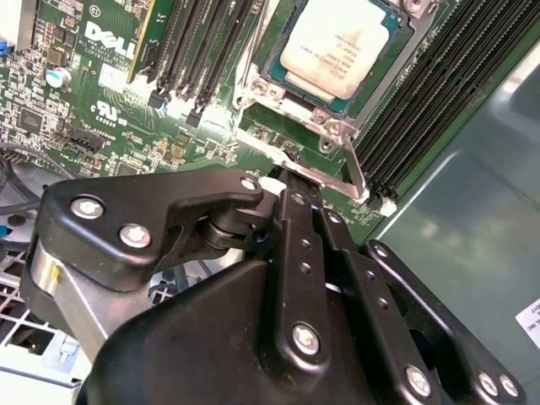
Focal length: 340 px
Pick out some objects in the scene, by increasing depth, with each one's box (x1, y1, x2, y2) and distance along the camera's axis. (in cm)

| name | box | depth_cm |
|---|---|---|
| black RAM slot | [147, 0, 197, 83] | 16.2 |
| black RAM slot | [463, 0, 540, 78] | 16.2 |
| black RAM slot | [445, 0, 510, 66] | 16.4 |
| black RAM slot | [385, 4, 540, 187] | 17.0 |
| black RAM slot | [166, 0, 220, 91] | 17.1 |
| black RAM slot | [357, 0, 485, 164] | 17.6 |
| black RAM slot | [176, 0, 230, 100] | 17.6 |
| black RAM slot | [376, 3, 527, 183] | 17.7 |
| black RAM slot | [188, 0, 257, 127] | 18.0 |
| green computer motherboard | [0, 0, 540, 242] | 18.1 |
| black RAM slot | [366, 4, 526, 179] | 19.3 |
| black RAM slot | [362, 67, 448, 177] | 19.4 |

